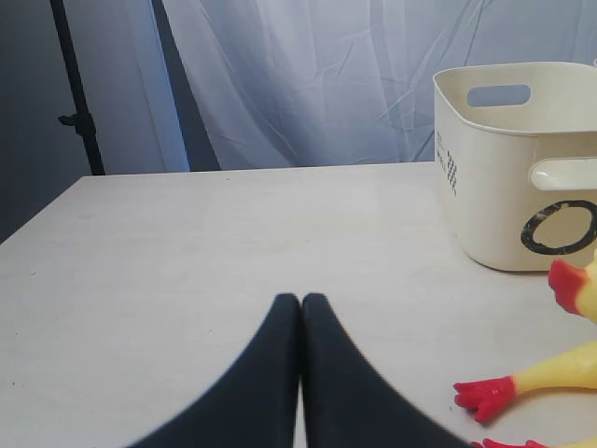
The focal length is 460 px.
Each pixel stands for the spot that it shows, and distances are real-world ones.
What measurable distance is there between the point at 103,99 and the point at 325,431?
1.133m

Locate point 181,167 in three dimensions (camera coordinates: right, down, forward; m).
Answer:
(-0.276, -0.084, 1.094)

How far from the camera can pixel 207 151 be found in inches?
39.95

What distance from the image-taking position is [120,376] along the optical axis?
370mm

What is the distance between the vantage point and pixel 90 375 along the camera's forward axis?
37.4 centimetres

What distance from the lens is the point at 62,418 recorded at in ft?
1.114

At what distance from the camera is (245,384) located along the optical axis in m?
0.076

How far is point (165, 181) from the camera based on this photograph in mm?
702

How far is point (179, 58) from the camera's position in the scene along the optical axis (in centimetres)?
91.9

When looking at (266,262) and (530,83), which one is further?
(530,83)

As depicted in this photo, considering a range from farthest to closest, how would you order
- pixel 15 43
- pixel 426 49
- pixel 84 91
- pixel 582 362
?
pixel 15 43, pixel 84 91, pixel 426 49, pixel 582 362

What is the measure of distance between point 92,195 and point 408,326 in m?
0.501

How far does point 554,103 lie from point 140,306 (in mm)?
524

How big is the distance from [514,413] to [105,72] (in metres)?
1.016

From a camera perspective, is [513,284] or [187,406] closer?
[187,406]

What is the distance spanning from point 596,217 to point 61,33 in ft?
2.534

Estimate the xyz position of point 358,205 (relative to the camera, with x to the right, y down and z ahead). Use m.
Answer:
(0.078, 0.004, 0.581)

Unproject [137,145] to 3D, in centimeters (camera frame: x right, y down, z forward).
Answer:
(-38.6, -13.9, 111.5)

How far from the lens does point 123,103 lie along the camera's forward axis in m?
1.065

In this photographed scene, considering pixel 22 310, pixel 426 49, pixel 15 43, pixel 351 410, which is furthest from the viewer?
pixel 15 43

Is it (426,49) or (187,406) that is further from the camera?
(426,49)

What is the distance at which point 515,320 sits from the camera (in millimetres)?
385

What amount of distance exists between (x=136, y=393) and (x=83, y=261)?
0.725 feet
